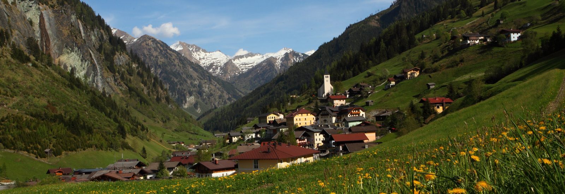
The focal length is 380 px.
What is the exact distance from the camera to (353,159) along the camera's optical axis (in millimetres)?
21297

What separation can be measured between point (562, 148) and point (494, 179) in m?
0.84

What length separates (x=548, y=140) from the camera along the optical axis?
225 inches

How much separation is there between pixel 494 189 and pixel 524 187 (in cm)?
33

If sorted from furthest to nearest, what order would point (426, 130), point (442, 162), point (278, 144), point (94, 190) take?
1. point (278, 144)
2. point (426, 130)
3. point (94, 190)
4. point (442, 162)

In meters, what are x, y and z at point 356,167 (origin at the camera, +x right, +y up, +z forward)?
(2.45, -2.32, 12.54)

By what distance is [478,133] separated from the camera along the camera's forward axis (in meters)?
8.27

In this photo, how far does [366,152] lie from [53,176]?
62.2 meters

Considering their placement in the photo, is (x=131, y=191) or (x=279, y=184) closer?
(x=279, y=184)

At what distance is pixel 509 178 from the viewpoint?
418cm

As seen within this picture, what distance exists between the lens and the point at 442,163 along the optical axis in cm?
667

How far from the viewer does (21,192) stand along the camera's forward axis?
32.1m

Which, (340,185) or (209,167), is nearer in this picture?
(340,185)

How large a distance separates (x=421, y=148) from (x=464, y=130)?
7.77 metres

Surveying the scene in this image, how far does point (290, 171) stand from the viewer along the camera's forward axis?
21844 millimetres

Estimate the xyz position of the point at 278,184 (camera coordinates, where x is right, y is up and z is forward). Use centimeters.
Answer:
(-15, -360, 1559)

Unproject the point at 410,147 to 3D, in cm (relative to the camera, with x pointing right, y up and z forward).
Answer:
(677, -267, 2017)

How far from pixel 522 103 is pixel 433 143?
14.9 metres

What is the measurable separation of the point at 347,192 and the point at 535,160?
3.56 meters

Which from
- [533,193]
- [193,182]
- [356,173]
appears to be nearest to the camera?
[533,193]

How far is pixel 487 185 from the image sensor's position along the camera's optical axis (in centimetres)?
368

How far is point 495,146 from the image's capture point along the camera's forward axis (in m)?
7.01
